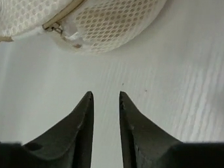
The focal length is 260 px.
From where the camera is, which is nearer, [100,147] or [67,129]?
[67,129]

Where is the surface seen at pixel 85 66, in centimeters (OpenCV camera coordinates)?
(-3.1, -2.1, 29.4)

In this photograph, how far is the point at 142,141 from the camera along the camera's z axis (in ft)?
0.271

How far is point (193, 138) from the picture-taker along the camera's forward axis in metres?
0.210

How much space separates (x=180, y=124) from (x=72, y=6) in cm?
13.2

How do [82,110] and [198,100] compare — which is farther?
[198,100]

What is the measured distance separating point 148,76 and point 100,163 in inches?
4.25

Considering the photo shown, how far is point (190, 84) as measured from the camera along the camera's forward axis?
211 mm

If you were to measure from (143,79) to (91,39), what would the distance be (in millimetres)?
69

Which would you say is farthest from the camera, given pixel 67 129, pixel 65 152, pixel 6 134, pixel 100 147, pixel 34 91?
pixel 6 134

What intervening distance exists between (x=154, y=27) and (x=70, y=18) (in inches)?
3.96

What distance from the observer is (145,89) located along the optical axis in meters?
0.240

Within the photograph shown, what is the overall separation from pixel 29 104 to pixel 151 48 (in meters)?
0.211

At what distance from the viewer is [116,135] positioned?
26.2 centimetres

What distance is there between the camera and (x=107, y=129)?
0.885 feet

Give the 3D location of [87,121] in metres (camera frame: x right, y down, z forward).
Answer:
(-0.011, 0.017, 0.120)

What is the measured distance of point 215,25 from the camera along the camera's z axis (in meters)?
0.198

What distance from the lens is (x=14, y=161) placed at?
0.041m

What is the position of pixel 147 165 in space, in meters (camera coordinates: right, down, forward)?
(0.009, 0.019, 0.063)

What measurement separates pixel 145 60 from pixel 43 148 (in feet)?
0.587

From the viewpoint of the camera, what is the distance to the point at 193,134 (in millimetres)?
210

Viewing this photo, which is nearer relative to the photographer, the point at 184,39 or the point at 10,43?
the point at 184,39

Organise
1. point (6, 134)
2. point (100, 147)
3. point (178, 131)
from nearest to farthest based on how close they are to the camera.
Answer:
point (178, 131) → point (100, 147) → point (6, 134)
